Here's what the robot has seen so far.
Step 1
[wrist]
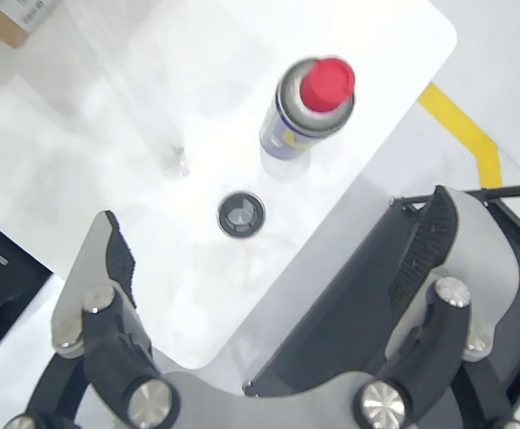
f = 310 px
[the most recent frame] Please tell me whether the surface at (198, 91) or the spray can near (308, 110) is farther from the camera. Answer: the surface at (198, 91)
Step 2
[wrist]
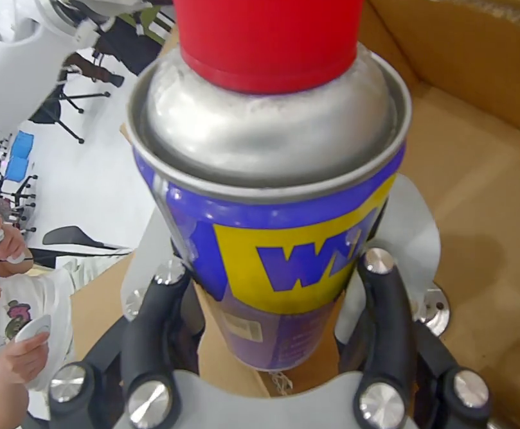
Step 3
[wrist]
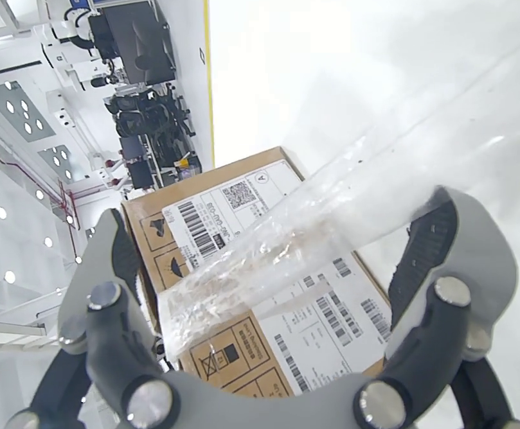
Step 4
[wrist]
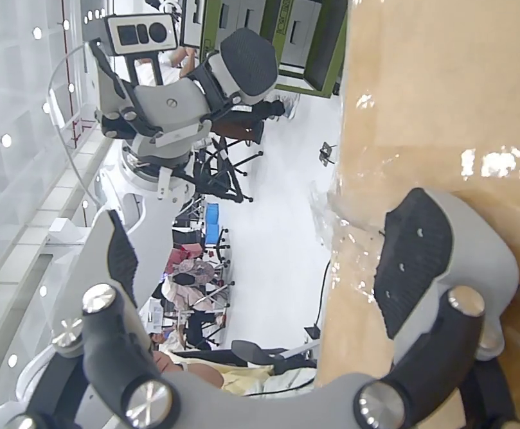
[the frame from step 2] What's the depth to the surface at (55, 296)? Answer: roughly 84.2 centimeters
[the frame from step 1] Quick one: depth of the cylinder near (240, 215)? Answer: roughly 38.0 centimeters
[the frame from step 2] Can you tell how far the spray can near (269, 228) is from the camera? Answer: roughly 6.2 centimeters
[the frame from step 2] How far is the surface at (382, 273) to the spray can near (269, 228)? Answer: roughly 4.0 centimeters
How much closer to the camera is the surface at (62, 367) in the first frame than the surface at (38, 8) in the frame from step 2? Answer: 21.1 centimeters
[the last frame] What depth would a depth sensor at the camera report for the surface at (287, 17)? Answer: roughly 129.5 centimeters
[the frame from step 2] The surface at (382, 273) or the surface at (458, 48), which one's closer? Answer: the surface at (382, 273)
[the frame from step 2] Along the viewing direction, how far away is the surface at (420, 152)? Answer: roughly 28.1 centimeters
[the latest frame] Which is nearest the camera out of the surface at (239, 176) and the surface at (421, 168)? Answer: the surface at (421, 168)
